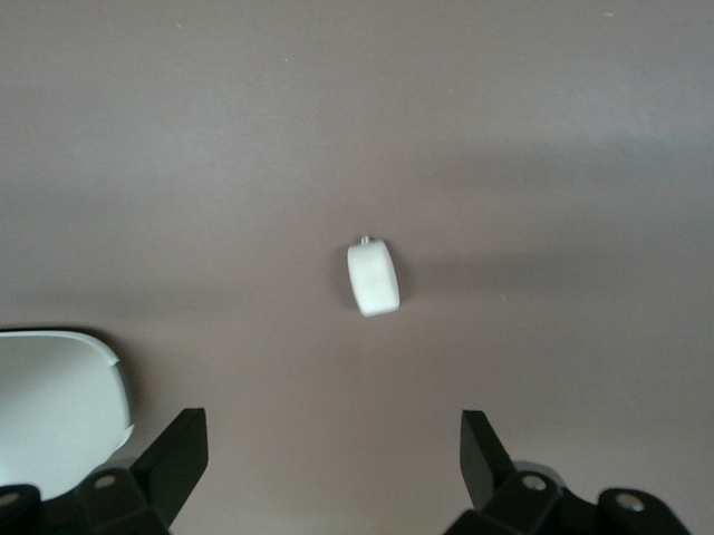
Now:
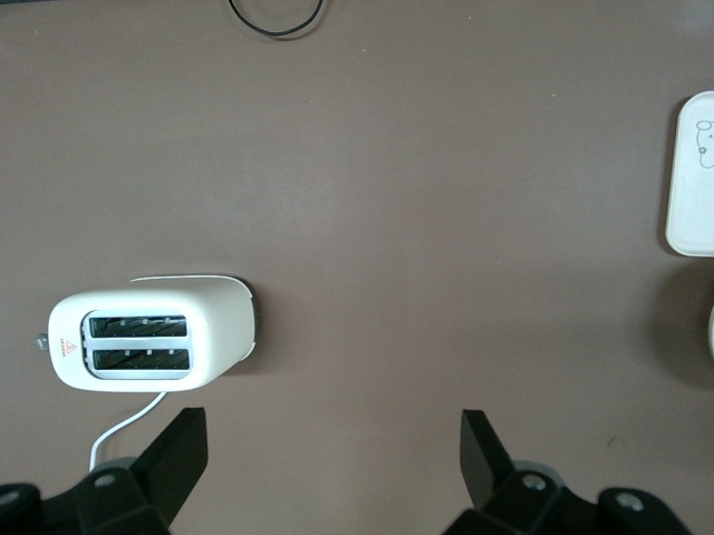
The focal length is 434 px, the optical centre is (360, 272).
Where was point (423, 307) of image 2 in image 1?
[387, 367]
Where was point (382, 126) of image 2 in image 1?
[310, 73]
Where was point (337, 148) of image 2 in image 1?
[233, 114]
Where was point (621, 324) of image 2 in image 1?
[678, 383]
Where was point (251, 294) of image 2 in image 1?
[114, 358]
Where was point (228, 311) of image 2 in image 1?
[51, 422]
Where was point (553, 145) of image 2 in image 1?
[603, 108]
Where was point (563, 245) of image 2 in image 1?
[605, 272]
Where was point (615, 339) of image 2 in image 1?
[666, 403]
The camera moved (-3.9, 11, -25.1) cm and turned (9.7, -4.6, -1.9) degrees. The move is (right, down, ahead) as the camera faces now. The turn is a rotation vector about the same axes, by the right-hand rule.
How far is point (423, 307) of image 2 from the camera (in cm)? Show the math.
In image 1: (387, 367)
Lens distortion: small
Corrected for the turn = (387, 367) rotated by (-9.7, 4.6, 1.9) degrees = (420, 450)
Shift in y = 450 - 307 = 143 px
Pixels from centre = 450 - 272 = 178 px
Depth = (focal length * move down - pixels from centre * move ahead) / shift = (434 * 11 - 178 * (-25.1)) / 143 = (4774 - (-4467.8)) / 143 = 9241.8 / 143 = 64.6 cm
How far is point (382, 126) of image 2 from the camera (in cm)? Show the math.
In image 1: (310, 73)
Lens distortion: small
Corrected for the turn = (310, 73) rotated by (-9.7, 4.6, 1.9) degrees = (352, 156)
Shift in x = 352 - 382 = -30 px
Pixels from centre = 352 - 360 = -8 px
Depth = (focal length * move right - pixels from centre * move ahead) / shift = (434 * (-3.9) - (-8) * (-25.1)) / (-30) = (-1692.6 - 200.8) / (-30) = -1893.4 / (-30) = 63.1 cm
